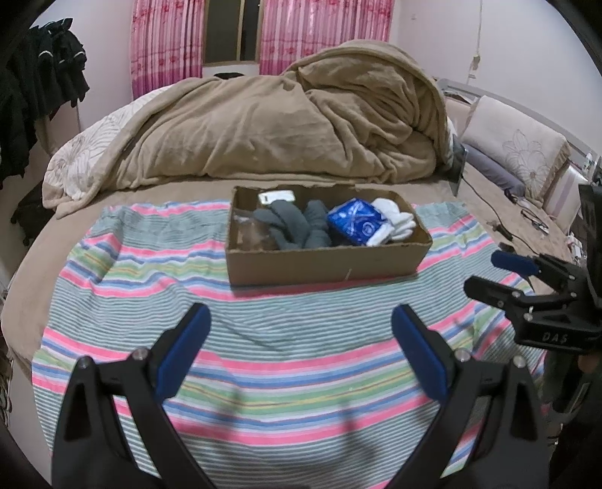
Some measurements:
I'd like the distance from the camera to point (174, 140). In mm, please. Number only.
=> 433
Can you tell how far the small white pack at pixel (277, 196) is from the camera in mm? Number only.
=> 288
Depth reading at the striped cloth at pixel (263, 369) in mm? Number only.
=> 208
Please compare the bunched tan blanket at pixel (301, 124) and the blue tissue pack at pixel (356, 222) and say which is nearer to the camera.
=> blue tissue pack
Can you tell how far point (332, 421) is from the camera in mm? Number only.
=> 177
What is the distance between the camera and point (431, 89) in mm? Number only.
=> 439
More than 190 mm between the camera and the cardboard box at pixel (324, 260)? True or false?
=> true
